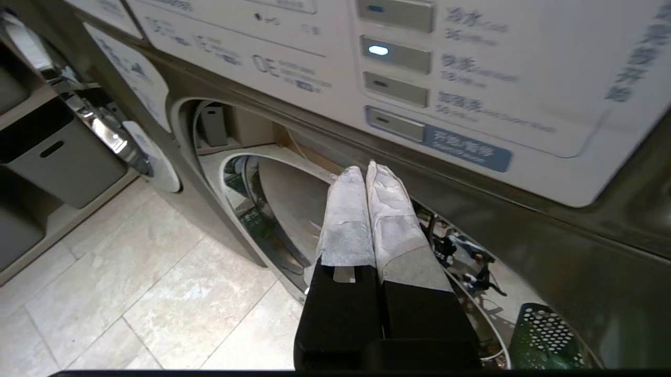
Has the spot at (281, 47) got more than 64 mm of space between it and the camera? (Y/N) Y
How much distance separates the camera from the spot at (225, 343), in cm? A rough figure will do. 99 cm
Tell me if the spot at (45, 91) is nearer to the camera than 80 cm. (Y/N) N
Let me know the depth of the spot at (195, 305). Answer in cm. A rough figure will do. 108 cm
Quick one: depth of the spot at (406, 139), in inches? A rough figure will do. 6 in
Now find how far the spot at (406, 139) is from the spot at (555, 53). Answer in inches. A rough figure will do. 3 in
